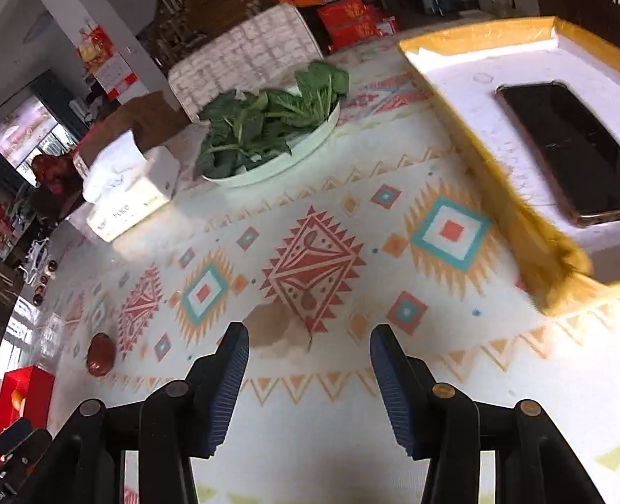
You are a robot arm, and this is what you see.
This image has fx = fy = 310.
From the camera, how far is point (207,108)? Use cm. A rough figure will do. approximately 35cm
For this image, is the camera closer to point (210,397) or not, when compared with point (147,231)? yes
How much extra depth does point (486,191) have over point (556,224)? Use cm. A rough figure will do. approximately 3cm
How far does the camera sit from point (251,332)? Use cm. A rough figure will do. approximately 18cm
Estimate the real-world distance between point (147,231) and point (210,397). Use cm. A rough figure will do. approximately 33cm
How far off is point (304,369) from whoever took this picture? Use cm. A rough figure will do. approximately 15cm
